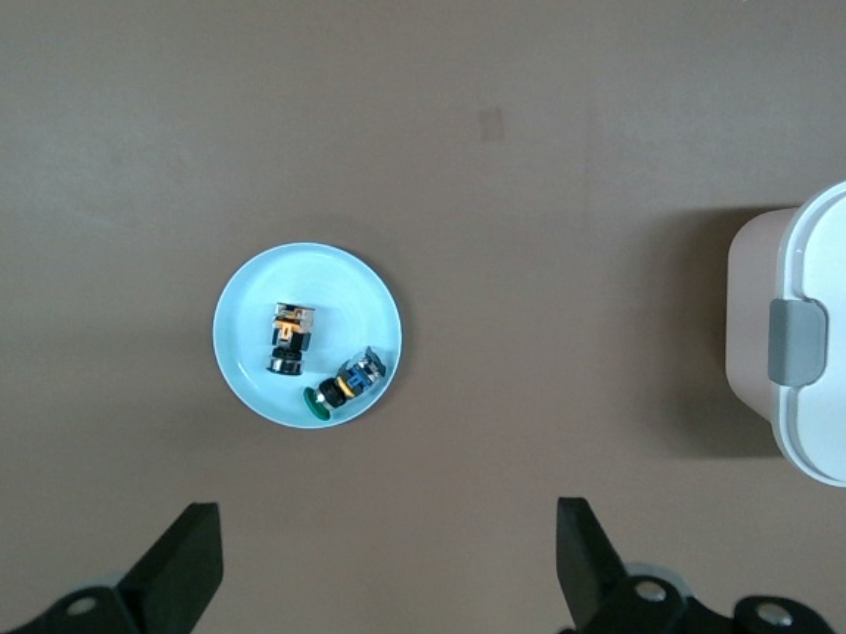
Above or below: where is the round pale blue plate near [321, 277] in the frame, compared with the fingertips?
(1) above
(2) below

1

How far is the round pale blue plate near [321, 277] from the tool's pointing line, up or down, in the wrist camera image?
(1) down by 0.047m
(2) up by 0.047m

2

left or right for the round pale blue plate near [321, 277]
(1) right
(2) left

2

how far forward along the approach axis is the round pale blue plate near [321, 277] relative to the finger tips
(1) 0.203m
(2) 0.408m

2

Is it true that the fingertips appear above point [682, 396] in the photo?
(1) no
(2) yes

1

